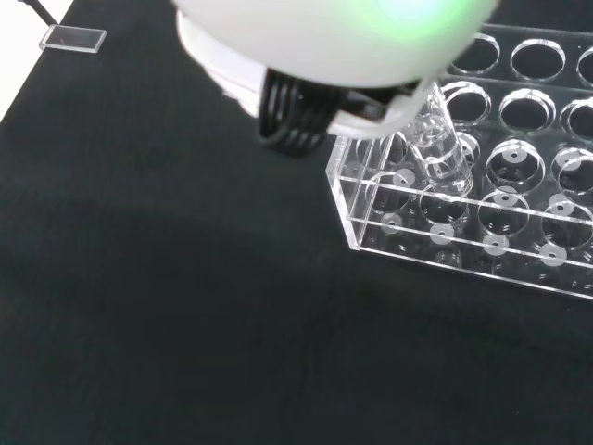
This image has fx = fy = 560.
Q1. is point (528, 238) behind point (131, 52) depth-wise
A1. no

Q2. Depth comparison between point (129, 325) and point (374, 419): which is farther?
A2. point (129, 325)

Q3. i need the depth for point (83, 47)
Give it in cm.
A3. 37.8 cm

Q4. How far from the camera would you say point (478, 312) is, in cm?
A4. 25.1 cm

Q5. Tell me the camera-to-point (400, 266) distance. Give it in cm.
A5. 26.8 cm

